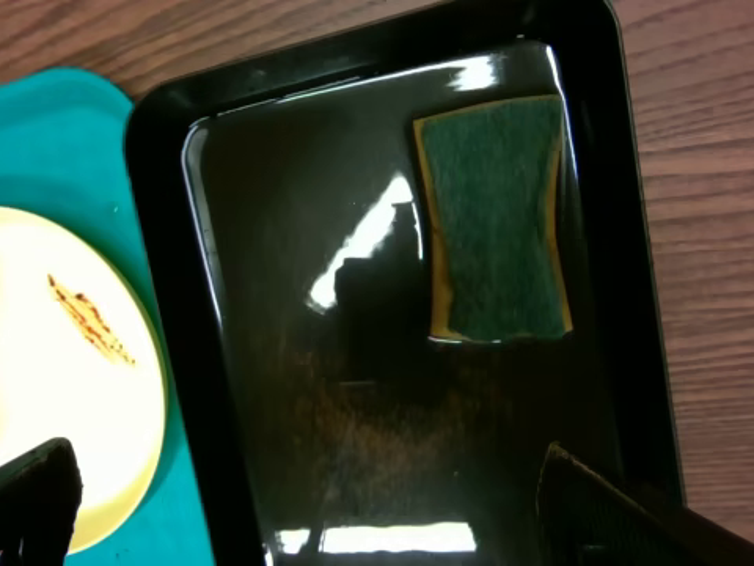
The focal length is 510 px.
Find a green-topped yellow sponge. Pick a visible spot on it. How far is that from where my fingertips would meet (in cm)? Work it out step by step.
Where the fingertips would meet: at (305, 468), depth ≈ 9.5 cm
Green-topped yellow sponge: at (492, 220), depth ≈ 19.7 cm
Ahead = object depth − fingertip depth = 19.7 − 9.5 = 10.2 cm
Right of the fingertips ≈ 7.2 cm
Down from the fingertips ≈ -5.8 cm
Distance = √(ahead² + right² + down²) = √(10.2² + 7.2² + (-5.8)²) = 13.8 cm
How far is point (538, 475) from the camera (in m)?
0.224
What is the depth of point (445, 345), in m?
0.227
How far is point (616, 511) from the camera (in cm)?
7.2
